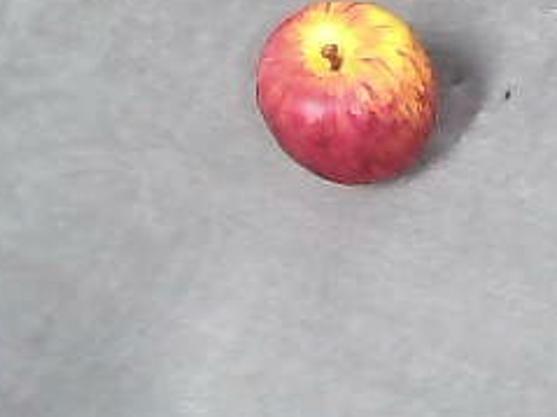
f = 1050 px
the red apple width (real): 7.2 cm
